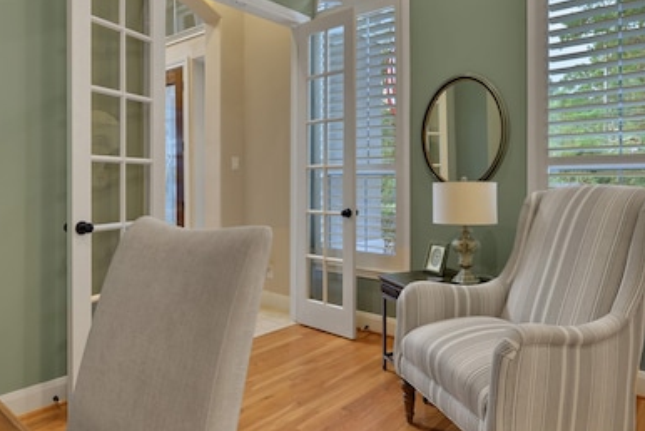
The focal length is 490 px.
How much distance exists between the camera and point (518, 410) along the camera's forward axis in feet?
4.95

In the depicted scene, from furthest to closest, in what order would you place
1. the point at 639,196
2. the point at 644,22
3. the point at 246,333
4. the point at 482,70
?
the point at 482,70 → the point at 644,22 → the point at 639,196 → the point at 246,333

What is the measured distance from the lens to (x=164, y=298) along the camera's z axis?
83cm

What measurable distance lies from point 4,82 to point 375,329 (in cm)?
252

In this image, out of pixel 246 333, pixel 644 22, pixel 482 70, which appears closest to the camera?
pixel 246 333

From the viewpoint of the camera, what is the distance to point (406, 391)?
85.4 inches

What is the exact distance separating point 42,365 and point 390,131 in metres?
2.30

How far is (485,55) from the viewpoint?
274cm

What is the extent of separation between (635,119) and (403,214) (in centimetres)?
145

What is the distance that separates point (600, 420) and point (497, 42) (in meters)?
2.00

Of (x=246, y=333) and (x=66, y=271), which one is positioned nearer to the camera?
(x=246, y=333)

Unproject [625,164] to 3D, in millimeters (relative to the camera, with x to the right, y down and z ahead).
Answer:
(1486, -249, 2248)

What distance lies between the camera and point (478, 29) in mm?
2763

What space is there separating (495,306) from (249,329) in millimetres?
1761

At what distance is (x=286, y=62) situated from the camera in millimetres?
4001

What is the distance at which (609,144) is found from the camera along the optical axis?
229 centimetres

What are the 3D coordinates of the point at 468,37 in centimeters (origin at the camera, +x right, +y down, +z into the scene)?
(88, -107, 281)

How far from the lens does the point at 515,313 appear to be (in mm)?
2099

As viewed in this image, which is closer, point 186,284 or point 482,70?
point 186,284

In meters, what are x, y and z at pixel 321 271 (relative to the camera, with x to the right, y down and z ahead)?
(0.01, 0.39, 3.54)

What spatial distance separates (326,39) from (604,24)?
1823 mm

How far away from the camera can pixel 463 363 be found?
170 centimetres

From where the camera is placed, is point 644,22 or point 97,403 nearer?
point 97,403
